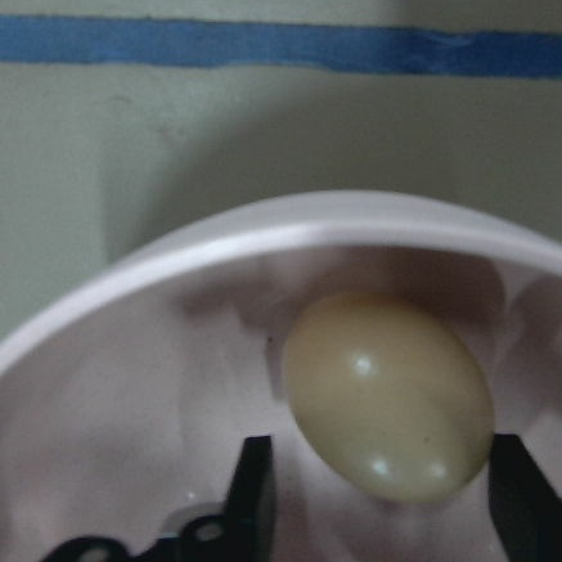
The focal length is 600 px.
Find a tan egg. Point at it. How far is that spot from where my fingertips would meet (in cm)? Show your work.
Where the fingertips would meet: pixel (378, 469), depth ≈ 16.0 cm
Tan egg: pixel (386, 396), depth ≈ 12.4 cm
Forward = object depth − fingertip depth = 12.4 − 16.0 = -3.6 cm
Right of the fingertips ≈ -0.1 cm
Down from the fingertips ≈ -2.8 cm
Distance = √(forward² + right² + down²) = √((-3.6)² + (-0.1)² + (-2.8)²) = 4.6 cm
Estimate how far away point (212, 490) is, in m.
0.17
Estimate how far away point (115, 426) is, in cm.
14.4
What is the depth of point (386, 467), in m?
0.13
